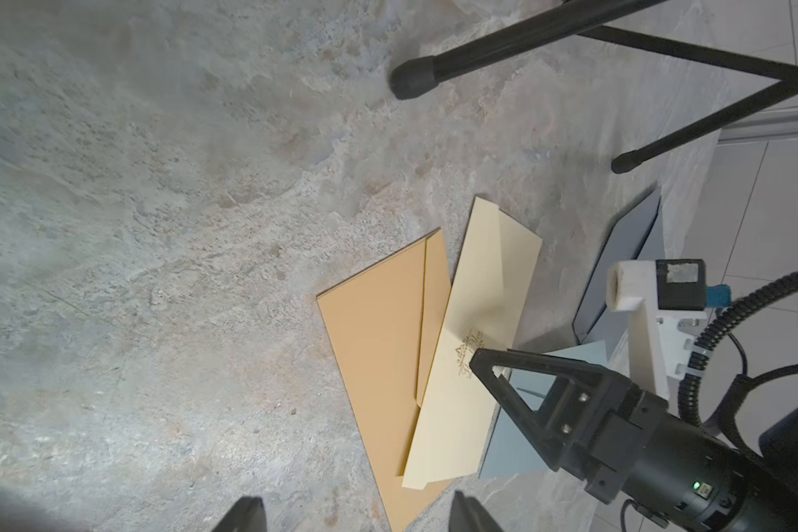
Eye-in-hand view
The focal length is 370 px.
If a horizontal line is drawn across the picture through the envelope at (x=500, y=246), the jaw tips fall below it.
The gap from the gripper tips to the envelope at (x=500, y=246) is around 0.26m.
